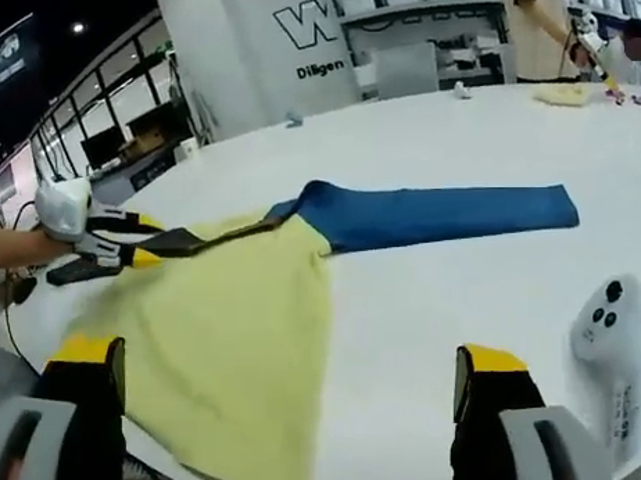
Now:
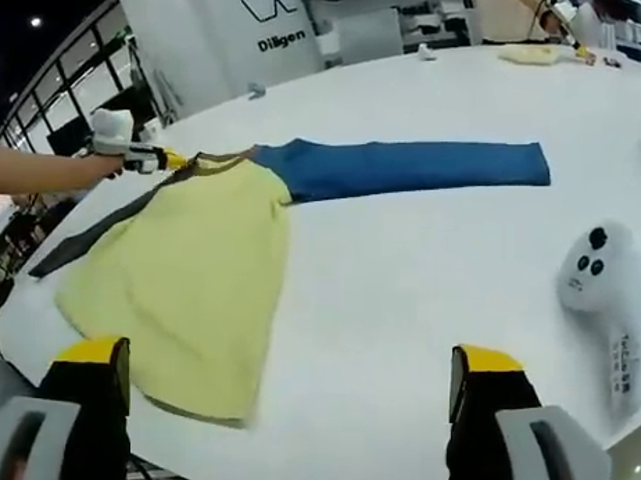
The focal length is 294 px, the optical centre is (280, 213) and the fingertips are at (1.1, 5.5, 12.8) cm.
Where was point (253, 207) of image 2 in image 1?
[288, 258]
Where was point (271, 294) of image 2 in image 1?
[314, 359]
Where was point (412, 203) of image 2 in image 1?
[447, 252]
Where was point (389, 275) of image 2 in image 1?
[419, 326]
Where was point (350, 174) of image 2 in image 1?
[384, 220]
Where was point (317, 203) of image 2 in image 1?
[357, 253]
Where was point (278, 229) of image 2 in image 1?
[319, 284]
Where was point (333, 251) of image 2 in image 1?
[368, 302]
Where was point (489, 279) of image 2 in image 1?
[511, 328]
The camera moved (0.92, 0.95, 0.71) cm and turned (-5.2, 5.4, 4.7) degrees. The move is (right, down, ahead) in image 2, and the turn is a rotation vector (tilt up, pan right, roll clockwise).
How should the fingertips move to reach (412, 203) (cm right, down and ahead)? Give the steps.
Match in image 1: (447, 252)
Lens distortion: too large to triangulate
Depth by eye ≈ 26.7 cm
Right of the camera ≈ 12.9 cm
Down from the camera ≈ -1.1 cm
From the fingertips = (right, down, depth) - fingertips = (12.9, -1.1, 26.7) - (1.1, 5.5, 12.8) = (11.8, -6.6, 13.9) cm
Between the fingers? no
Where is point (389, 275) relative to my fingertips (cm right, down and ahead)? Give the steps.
Match in image 1: (419, 326)
Lens distortion: too large to triangulate
Depth by eye ≈ 21.1 cm
Right of the camera ≈ 8.3 cm
Down from the camera ≈ 4.7 cm
From the fingertips = (right, down, depth) - fingertips = (8.3, 4.7, 21.1) - (1.1, 5.5, 12.8) = (7.2, -0.8, 8.3) cm
Between the fingers? no
